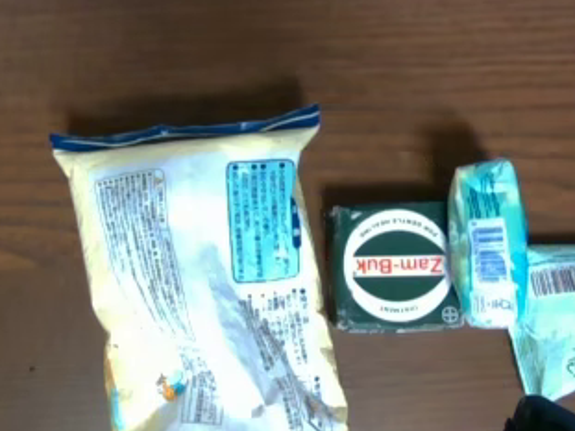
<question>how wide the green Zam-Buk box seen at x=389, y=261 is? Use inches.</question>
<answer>2.2 inches</answer>
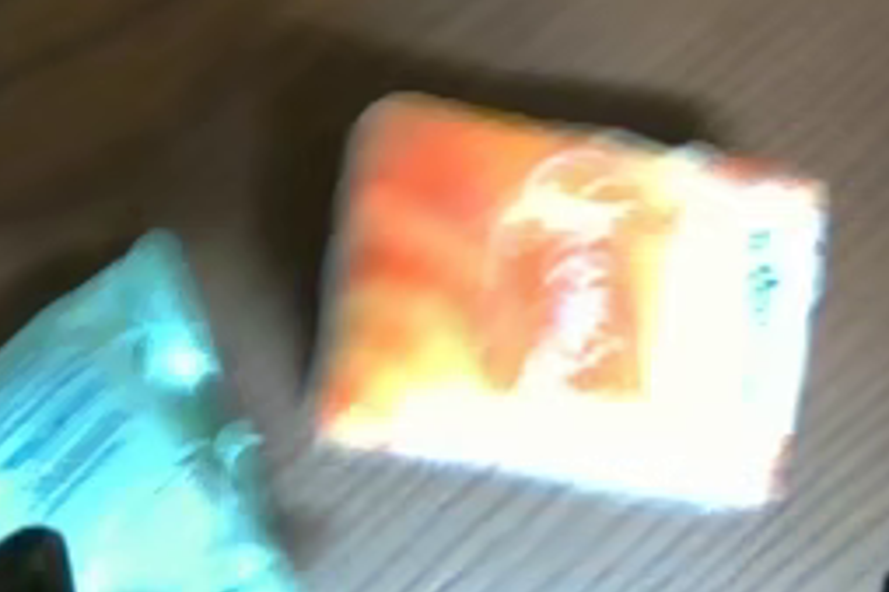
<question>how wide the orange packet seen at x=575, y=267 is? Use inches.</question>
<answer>2.1 inches</answer>
